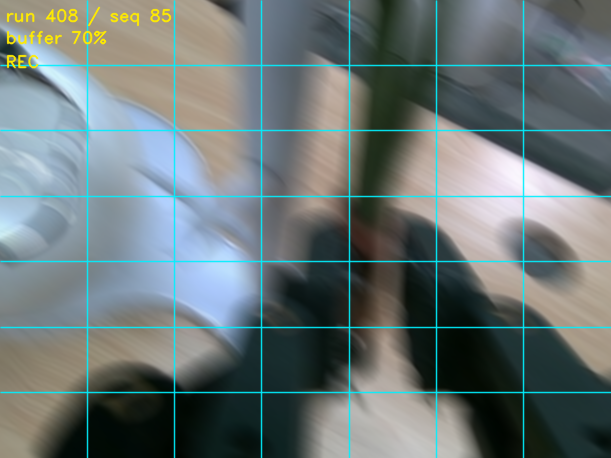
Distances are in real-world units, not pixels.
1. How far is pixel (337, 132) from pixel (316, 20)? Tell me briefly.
It's about 0.241 meters.
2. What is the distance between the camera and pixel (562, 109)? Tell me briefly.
1.411 meters, roughly.
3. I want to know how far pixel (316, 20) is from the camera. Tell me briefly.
Close to 0.092 meters.
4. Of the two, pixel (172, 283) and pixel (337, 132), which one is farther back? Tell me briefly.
I think pixel (337, 132).
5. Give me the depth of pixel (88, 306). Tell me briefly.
Roughly 0.225 meters from the viewpoint.
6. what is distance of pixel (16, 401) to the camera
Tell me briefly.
Roughly 0.211 meters from the viewpoint.
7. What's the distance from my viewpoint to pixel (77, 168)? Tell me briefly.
0.168 meters.
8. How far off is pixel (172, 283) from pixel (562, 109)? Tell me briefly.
1.603 meters or so.
